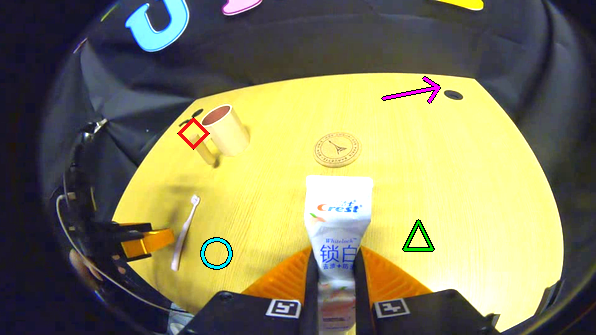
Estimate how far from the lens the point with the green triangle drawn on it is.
21.9 cm

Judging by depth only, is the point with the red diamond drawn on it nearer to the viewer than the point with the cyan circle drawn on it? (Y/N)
N

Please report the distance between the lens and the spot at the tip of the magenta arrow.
42.7 cm

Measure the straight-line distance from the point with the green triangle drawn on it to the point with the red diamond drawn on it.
67.2 cm

